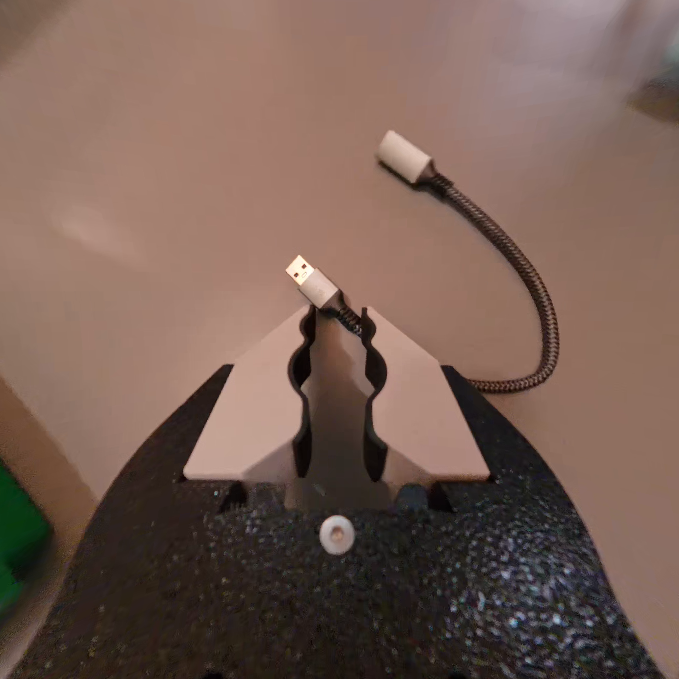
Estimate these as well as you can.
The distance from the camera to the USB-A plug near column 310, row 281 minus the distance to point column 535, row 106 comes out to -2.3 cm.
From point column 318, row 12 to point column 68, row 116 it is 17.7 cm.
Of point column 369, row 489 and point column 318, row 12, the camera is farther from point column 318, row 12.
